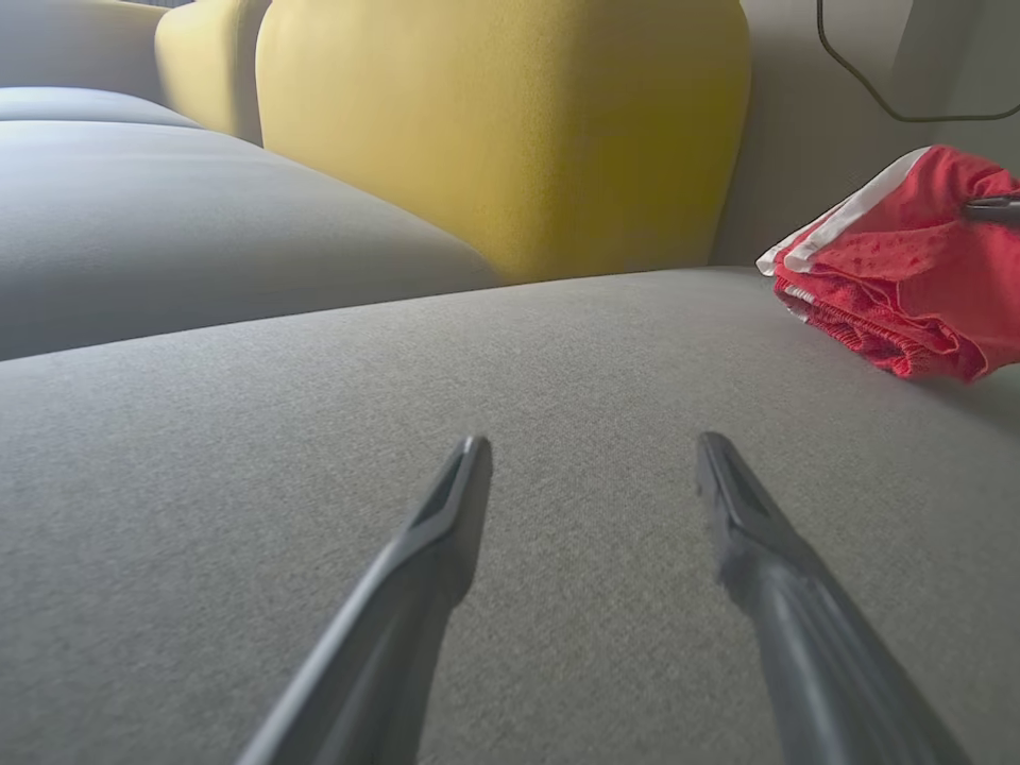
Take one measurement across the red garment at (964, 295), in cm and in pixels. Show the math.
Actual size ≈ 14.0 cm
Opposite edges: (880, 174), (1010, 362)
Apparent size = √((1010 - 880)² + (362 - 174)²) = 229 px
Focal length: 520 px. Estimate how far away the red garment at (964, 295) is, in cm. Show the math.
Distance from the camera = focal length · actual size / apparent size = 520 · 14.0 / 229 = 31.8 cm
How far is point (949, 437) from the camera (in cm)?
26.5
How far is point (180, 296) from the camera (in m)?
0.395
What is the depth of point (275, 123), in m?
1.042
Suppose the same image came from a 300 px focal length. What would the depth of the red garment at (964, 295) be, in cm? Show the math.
Distance from the camera = focal length · actual size / apparent size = 300 · 14.0 / 229 = 18.3 cm
